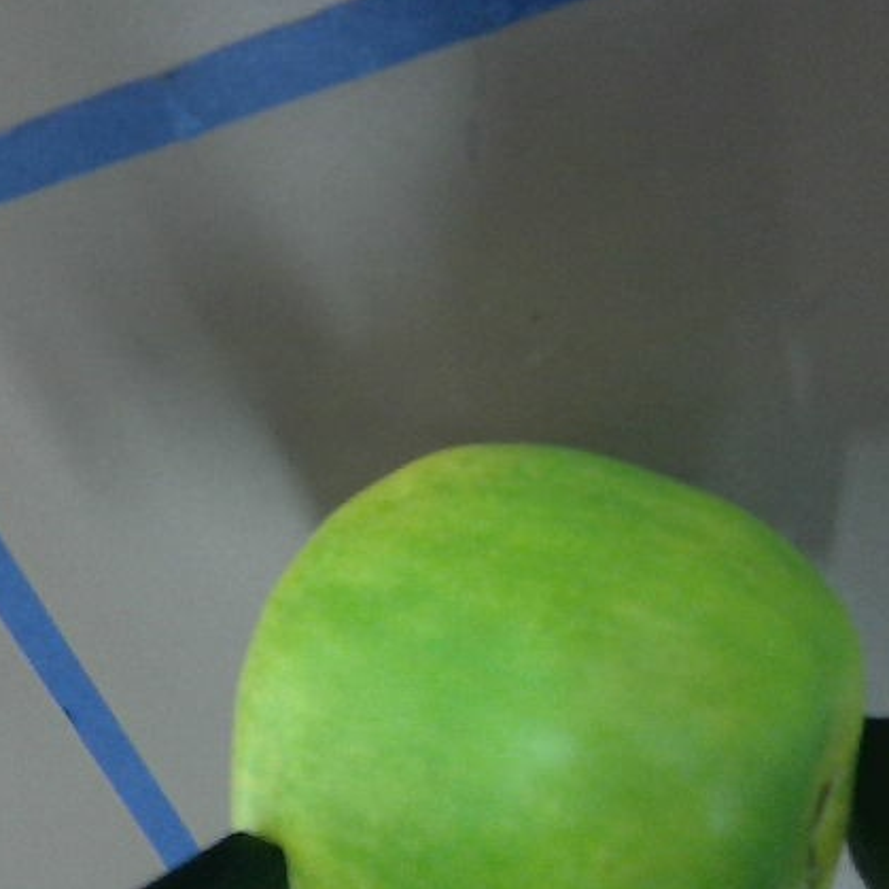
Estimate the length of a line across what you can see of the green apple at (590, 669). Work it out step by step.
Physical size ≈ 8.7 cm
Edge pixels: (245, 669), (860, 669)
Size in pixels = 860 - 245 = 615 px
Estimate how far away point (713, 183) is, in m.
0.139
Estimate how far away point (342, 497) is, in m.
0.166
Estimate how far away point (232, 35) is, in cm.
13.5
